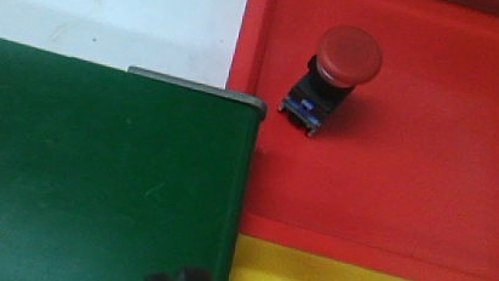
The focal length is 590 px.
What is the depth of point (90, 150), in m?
0.305
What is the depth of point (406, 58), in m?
0.434
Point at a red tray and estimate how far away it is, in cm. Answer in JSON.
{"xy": [428, 182], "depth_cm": 39.7}
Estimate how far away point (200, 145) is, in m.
0.313
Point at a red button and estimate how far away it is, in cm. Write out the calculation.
Position in the image: (348, 50)
Edge pixels: (317, 56), (380, 56)
Size in the image = 380 - 317 = 63 px
Real size ≈ 3.6 cm
Distance = focal length * real size / size in the image = 590 * 3.6 / 63 = 33.7 cm
